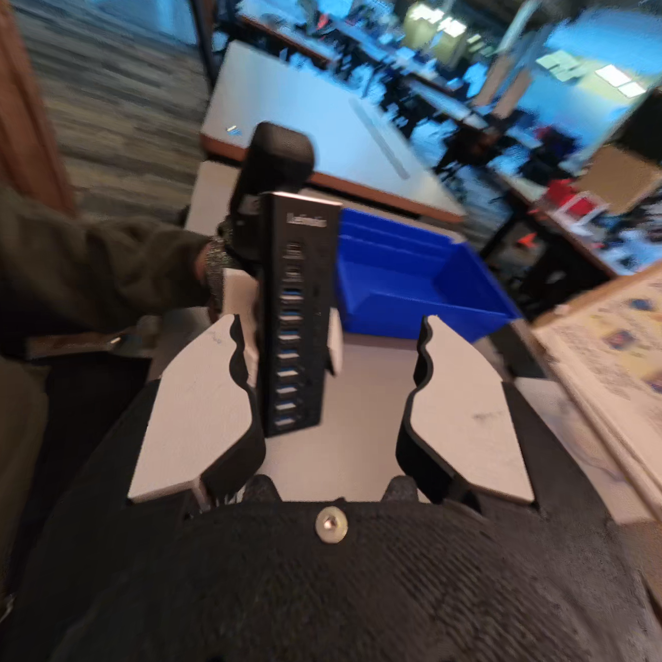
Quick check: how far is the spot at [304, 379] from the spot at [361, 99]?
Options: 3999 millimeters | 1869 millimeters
1869 millimeters
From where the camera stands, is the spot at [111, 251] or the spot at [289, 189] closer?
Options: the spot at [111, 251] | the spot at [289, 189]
the spot at [289, 189]
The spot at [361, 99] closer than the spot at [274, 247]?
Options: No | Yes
No
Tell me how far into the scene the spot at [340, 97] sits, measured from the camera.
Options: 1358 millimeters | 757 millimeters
1358 millimeters
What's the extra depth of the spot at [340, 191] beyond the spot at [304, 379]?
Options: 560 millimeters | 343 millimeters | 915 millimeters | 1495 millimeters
560 millimeters
